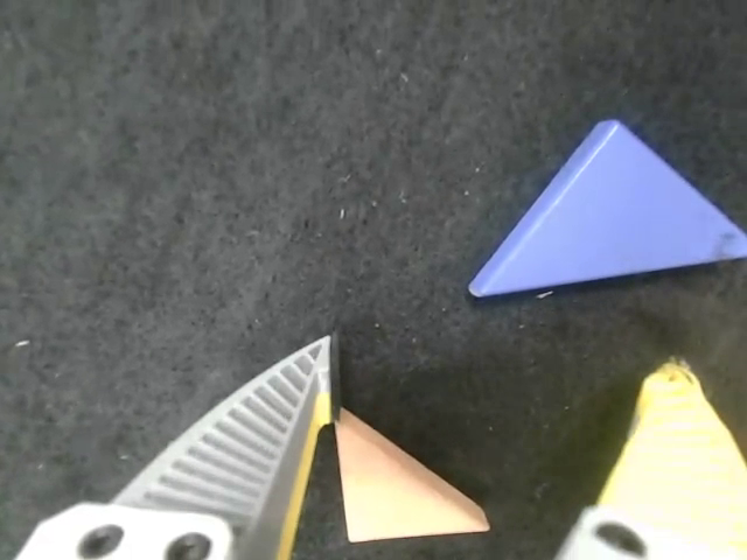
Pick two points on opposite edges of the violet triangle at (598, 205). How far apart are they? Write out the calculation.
Physical span ~ 3.0 cm
Edge pixels: (588, 134), (609, 277)
Apparent span = sqrt((609 - 588)**2 + (277 - 134)**2) = 145 px
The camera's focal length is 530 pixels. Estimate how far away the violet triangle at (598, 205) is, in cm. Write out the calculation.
Depth = focal length * physical span / apparent span = 530 * 3.0 / 145 = 11.0 cm
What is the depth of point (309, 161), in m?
0.113
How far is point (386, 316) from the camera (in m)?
0.120
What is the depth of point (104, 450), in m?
0.125
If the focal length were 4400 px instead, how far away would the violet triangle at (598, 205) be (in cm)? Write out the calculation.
Depth = focal length * physical span / apparent span = 4400 * 3.0 / 145 = 91.0 cm
